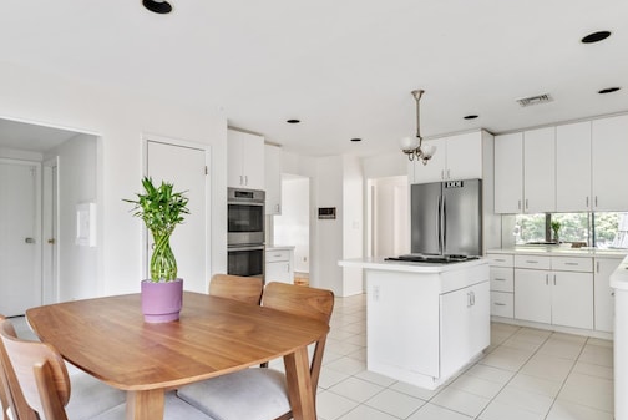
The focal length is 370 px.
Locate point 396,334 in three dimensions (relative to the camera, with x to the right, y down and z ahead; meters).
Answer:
(0.64, 0.96, 2.79)

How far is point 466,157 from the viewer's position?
4.70 m

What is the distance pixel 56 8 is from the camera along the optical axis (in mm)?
2176

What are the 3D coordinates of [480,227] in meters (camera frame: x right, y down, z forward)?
(2.02, 0.22, 4.51)

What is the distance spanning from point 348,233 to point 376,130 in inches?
77.3

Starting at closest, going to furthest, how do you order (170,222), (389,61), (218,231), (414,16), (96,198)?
(170,222) < (414,16) < (389,61) < (96,198) < (218,231)

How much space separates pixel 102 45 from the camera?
2591mm

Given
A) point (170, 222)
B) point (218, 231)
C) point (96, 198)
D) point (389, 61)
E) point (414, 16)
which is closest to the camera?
point (170, 222)

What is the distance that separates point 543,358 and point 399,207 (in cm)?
422

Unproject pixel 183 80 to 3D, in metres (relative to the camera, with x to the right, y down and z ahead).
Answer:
(-1.07, -1.06, 3.19)

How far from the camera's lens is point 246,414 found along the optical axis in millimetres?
1349

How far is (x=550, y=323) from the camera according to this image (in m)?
4.04

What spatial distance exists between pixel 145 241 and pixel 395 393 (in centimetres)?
253

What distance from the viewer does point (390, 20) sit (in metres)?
2.29

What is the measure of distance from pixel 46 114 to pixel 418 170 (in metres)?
4.13

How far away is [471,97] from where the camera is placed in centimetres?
359

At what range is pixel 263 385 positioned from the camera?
153 centimetres

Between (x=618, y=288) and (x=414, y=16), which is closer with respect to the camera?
(x=618, y=288)

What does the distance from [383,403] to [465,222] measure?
9.37 ft

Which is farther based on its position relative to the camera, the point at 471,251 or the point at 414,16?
the point at 471,251

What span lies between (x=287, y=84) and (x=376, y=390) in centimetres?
256

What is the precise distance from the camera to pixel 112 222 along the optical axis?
329 cm

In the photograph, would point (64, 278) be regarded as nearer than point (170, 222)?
No
